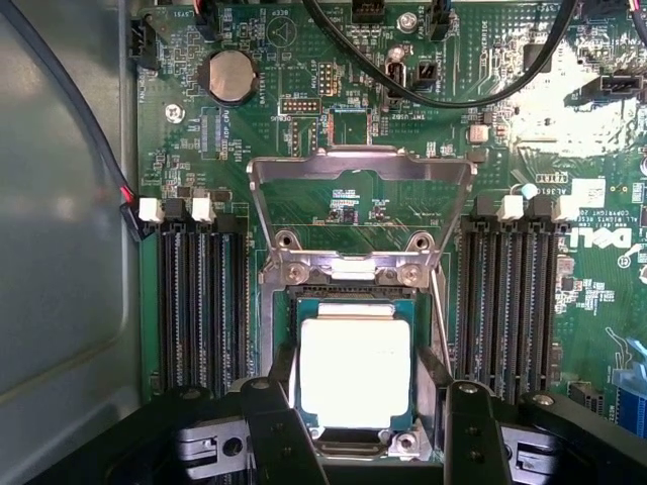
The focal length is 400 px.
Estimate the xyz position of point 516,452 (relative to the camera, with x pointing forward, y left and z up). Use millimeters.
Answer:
(94, -46, -49)

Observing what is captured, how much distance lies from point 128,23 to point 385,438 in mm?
198

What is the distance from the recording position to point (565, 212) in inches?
5.63

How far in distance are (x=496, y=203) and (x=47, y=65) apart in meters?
0.158

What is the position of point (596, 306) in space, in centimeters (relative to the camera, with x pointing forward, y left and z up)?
(16.3, -11.4, -2.5)

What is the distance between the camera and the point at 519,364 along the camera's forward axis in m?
0.163

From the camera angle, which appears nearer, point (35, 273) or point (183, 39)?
point (35, 273)

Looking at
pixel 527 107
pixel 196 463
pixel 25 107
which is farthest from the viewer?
pixel 527 107

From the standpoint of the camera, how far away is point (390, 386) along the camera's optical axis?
0.145 metres

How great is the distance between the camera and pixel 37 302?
117 millimetres

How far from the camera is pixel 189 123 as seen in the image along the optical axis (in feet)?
0.545

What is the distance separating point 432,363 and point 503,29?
0.134 m

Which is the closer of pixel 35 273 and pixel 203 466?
pixel 203 466

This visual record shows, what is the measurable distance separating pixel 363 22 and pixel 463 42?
0.041 metres

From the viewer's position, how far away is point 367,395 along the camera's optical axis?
0.476ft

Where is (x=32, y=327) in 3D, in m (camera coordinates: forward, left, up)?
(0.115, 0.085, -0.024)

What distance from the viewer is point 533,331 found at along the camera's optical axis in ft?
0.531

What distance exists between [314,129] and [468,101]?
0.063 m

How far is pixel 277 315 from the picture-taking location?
0.552ft

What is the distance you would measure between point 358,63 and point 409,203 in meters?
0.058

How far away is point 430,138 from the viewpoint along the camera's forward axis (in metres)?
0.162

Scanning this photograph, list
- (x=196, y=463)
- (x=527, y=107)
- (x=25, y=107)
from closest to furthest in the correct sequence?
1. (x=196, y=463)
2. (x=25, y=107)
3. (x=527, y=107)

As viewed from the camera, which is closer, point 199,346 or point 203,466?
point 203,466
